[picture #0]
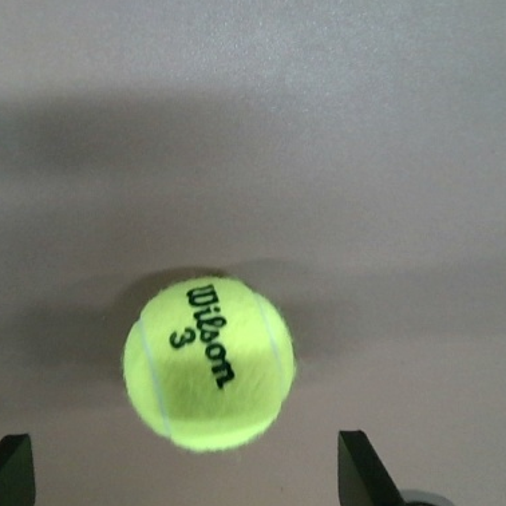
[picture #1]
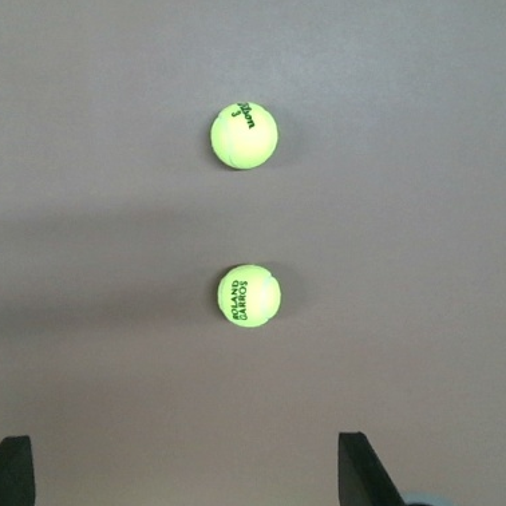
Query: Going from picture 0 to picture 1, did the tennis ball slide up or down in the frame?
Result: up
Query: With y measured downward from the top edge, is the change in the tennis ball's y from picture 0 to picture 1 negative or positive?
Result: negative
